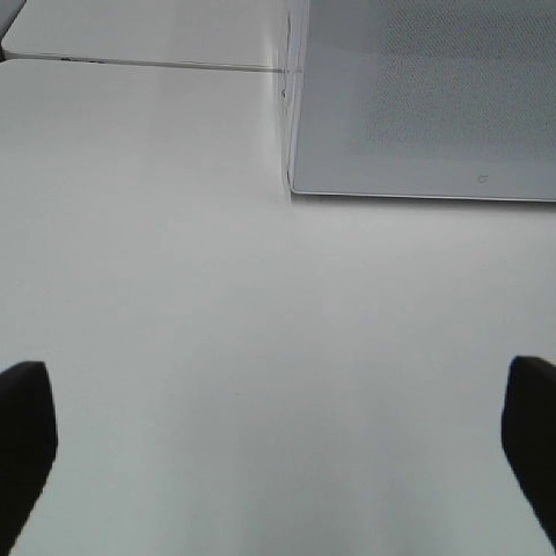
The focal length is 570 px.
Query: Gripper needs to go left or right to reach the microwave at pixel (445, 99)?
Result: Right
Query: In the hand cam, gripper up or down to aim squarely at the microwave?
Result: Up
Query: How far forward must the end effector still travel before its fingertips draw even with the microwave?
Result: 369 mm
